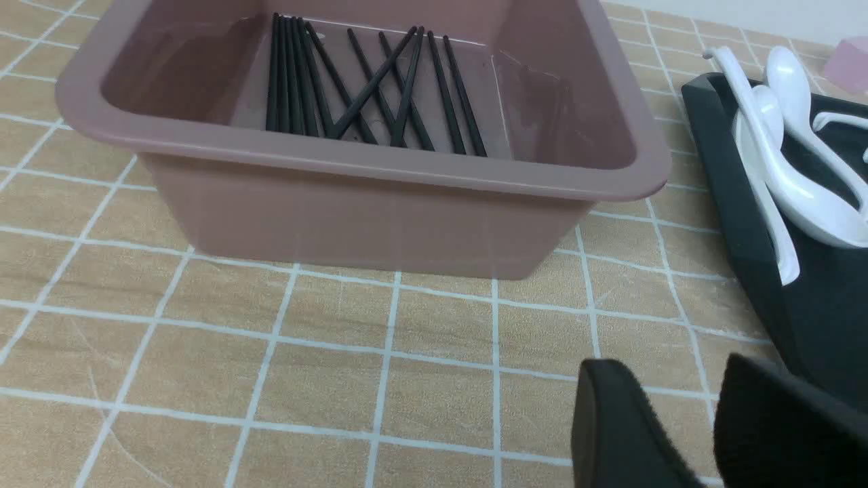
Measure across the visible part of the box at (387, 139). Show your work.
Physical size ≈ 21.2 cm
Edge pixels: (98, 139), (664, 139)
Apparent size = 664 − 98 = 566 px
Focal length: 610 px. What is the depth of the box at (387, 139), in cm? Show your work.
Distance from the camera = focal length × physical size ÷ apparent size = 610 × 21.2 ÷ 566 = 22.8 cm
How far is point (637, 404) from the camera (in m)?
0.094
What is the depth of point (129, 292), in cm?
26.4
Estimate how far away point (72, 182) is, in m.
0.303
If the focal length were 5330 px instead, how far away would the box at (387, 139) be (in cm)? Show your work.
Distance from the camera = focal length × physical size ÷ apparent size = 5330 × 21.2 ÷ 566 = 199.6 cm
